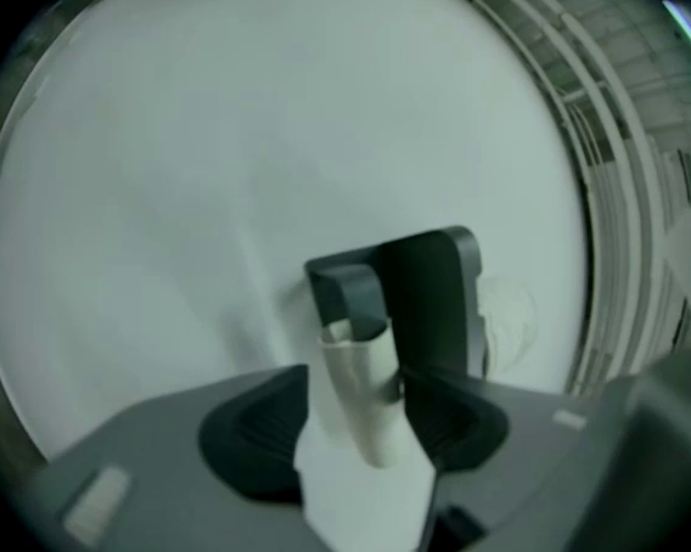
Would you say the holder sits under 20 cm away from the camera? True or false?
True
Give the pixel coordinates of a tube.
x=359, y=360
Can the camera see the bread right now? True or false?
False
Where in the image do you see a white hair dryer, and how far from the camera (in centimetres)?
Not in view
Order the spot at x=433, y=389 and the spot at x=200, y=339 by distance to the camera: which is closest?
spot at x=433, y=389
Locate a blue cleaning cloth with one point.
Not in view
